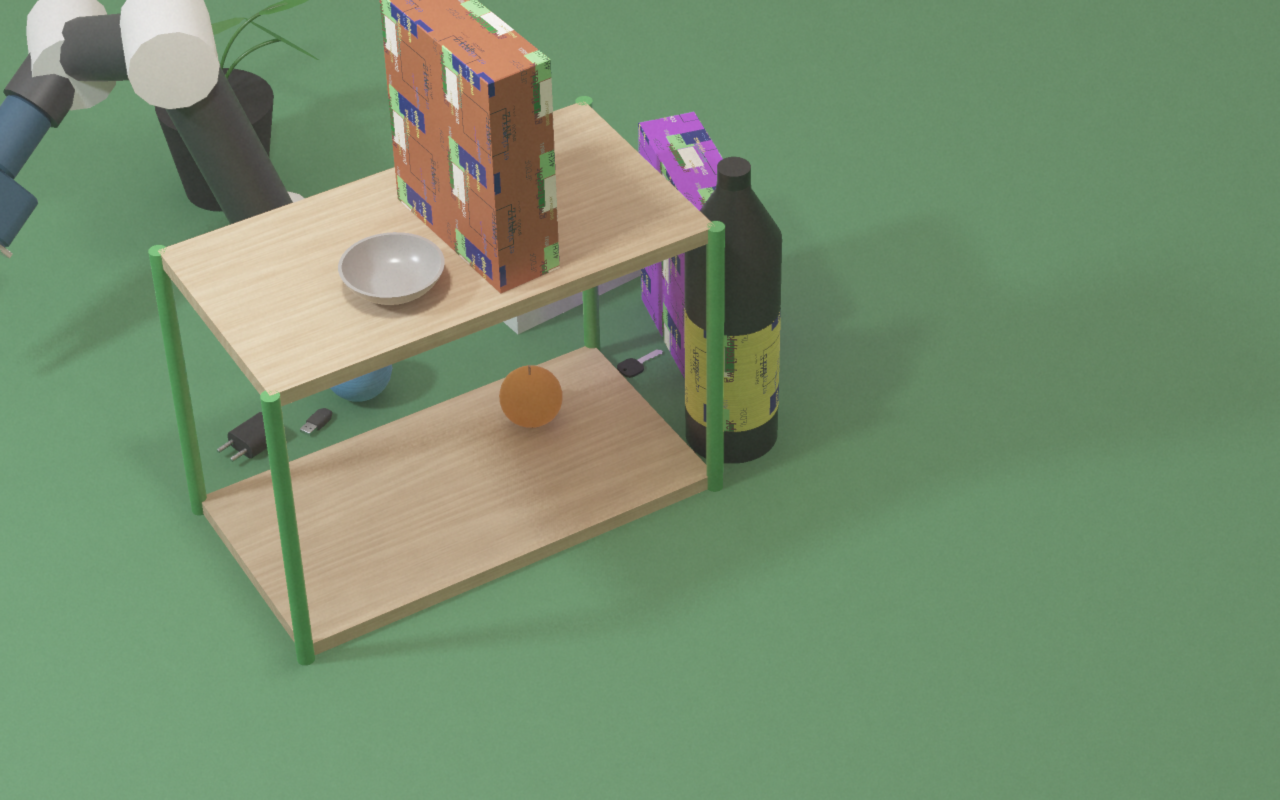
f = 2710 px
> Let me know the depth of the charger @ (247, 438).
Around 8.4 ft.
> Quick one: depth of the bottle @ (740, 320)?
Around 8.0 ft.
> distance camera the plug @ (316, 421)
Around 8.5 ft.
